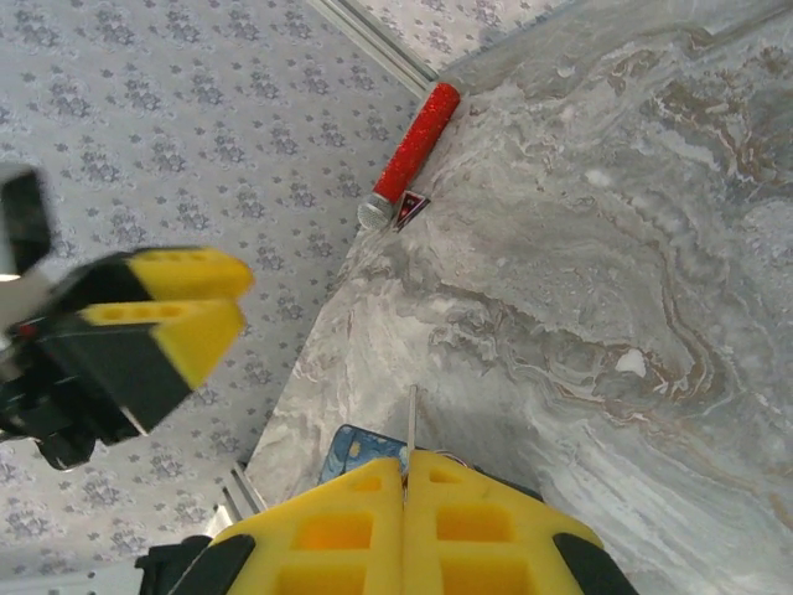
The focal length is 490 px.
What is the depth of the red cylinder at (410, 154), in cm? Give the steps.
Physical size ≈ 18.2 cm
Edge pixels: (385, 197), (451, 87)
Size in pixels = √((451 - 385)² + (197 - 87)²) = 128 px
Distance = focal length × physical size / size in pixels = 490 × 18.2 / 128 = 69.7 cm
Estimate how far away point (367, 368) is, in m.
0.578
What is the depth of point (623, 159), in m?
0.407
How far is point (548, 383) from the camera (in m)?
0.368
